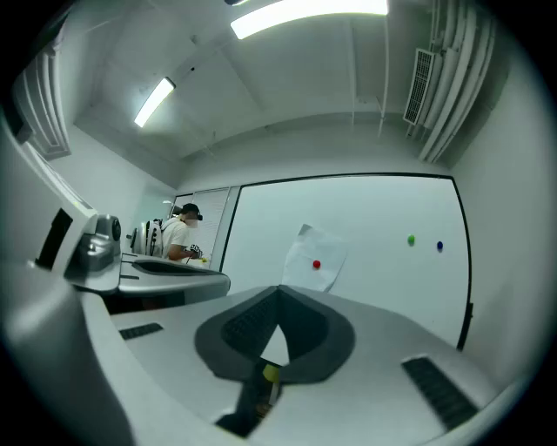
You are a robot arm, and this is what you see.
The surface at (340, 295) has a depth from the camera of 403 millimeters.
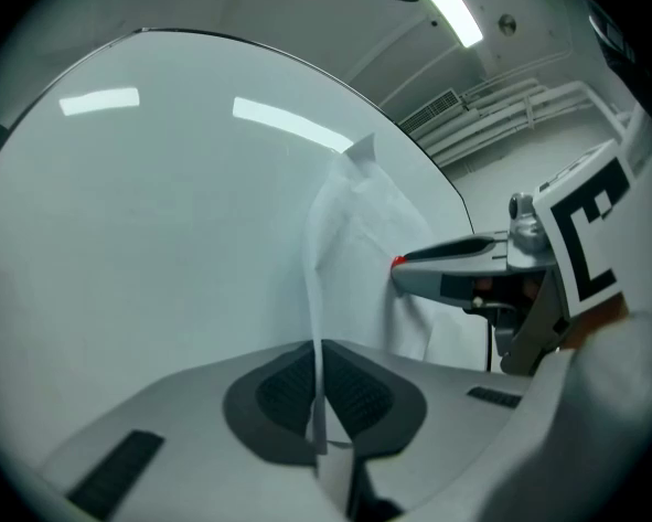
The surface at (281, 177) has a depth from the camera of 120 millimeters.
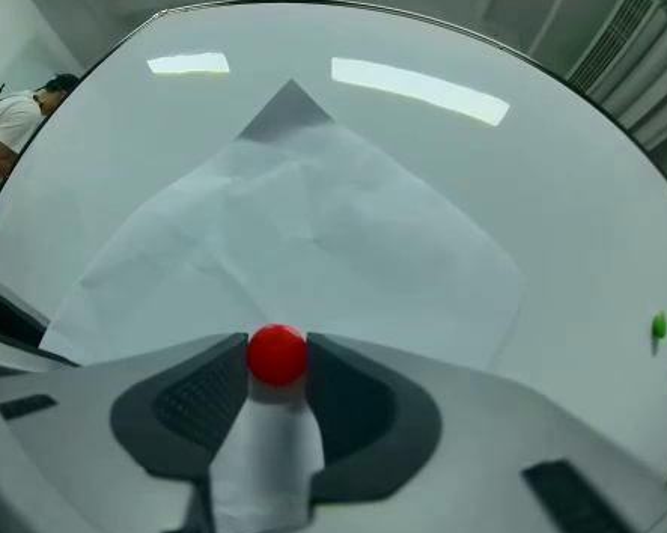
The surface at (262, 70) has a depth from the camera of 150 millimeters.
